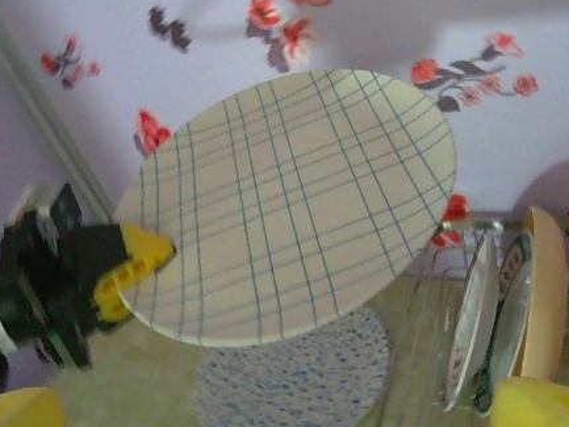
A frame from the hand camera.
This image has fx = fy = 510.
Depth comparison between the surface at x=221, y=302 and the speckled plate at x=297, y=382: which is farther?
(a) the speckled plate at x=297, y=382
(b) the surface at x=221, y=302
(a)

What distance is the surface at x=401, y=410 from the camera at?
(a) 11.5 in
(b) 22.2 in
(b)

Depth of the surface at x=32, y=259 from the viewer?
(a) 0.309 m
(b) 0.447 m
(a)

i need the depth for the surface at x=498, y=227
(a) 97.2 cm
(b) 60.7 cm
(b)

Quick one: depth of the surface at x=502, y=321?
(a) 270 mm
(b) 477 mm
(b)

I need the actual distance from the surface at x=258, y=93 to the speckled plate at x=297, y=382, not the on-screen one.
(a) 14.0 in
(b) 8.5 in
(a)

